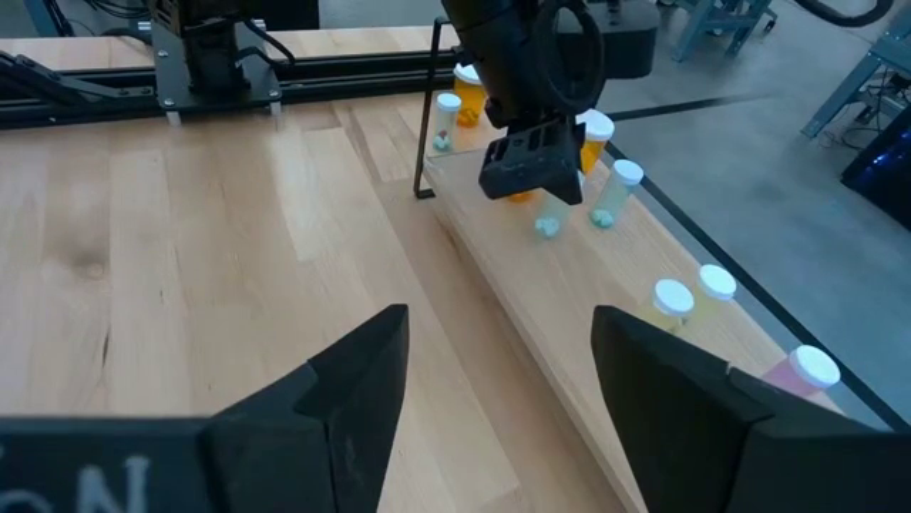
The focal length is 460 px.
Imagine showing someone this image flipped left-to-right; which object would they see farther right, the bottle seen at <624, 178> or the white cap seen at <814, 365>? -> the bottle
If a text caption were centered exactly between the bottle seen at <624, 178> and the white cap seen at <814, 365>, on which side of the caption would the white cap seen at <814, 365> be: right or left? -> right
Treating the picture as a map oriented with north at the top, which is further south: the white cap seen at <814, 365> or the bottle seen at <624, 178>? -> the white cap
